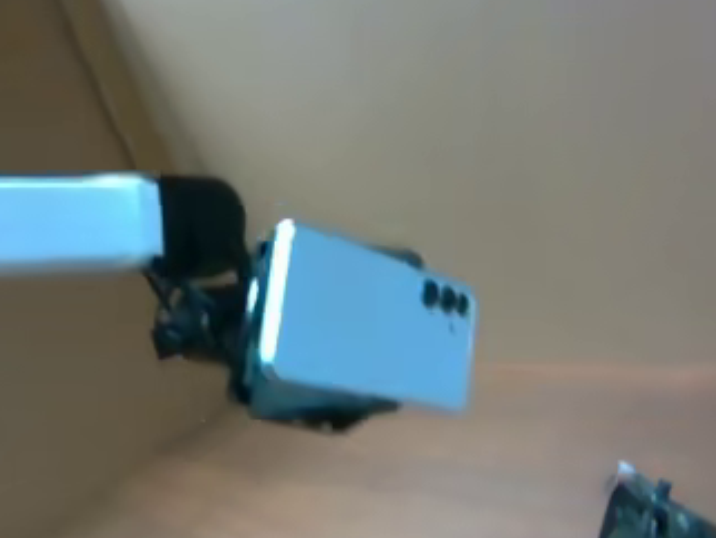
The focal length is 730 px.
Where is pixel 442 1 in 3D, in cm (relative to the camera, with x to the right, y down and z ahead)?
(8.1, -26.6, 72.8)

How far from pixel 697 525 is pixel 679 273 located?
0.671m

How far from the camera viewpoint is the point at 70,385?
0.950m

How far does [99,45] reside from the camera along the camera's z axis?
1040 millimetres

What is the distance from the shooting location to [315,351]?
12.99 inches

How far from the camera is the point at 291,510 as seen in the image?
0.743 meters

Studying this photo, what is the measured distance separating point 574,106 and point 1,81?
2.436ft

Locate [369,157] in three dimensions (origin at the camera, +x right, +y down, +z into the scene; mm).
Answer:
(10, -136, 892)

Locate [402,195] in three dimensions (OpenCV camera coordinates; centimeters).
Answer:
(5.0, -8.9, 88.3)

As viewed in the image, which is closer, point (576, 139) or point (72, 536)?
point (576, 139)

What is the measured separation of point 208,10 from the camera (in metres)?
0.955

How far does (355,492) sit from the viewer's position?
2.404ft

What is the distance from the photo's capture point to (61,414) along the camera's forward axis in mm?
940

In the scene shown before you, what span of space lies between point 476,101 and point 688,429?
35.8 centimetres

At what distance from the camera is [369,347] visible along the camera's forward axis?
0.354m

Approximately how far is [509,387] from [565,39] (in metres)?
0.371

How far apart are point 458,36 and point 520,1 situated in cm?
7.6

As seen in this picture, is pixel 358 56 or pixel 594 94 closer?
pixel 594 94

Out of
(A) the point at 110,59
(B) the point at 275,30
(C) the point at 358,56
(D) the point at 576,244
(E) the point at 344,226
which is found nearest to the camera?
(D) the point at 576,244

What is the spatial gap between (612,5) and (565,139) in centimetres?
13.0

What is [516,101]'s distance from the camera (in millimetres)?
731

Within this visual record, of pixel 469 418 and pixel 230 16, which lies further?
pixel 230 16

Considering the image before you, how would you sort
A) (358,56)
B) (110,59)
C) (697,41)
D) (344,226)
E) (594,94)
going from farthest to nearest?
(110,59), (344,226), (358,56), (594,94), (697,41)
